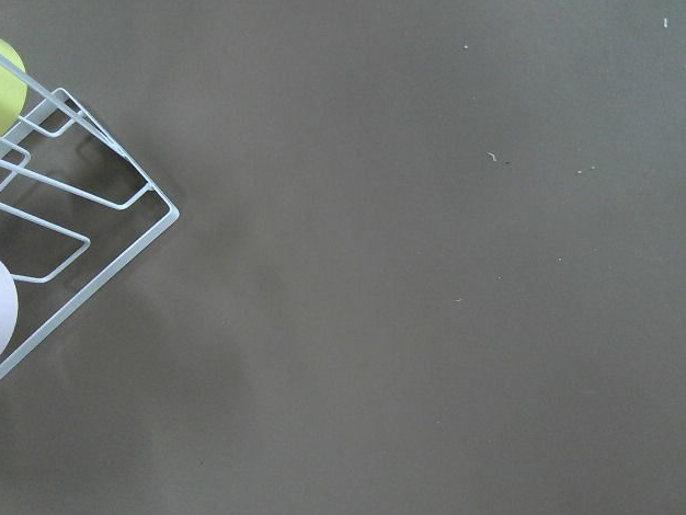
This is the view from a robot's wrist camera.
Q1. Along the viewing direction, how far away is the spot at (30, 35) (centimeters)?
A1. 40.1

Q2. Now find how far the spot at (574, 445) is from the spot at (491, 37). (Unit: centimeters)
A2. 29.3

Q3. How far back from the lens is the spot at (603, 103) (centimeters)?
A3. 36.6

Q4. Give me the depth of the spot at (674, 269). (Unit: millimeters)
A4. 343

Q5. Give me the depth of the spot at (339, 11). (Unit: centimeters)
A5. 39.0

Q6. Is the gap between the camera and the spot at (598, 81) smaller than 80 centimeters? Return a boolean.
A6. true

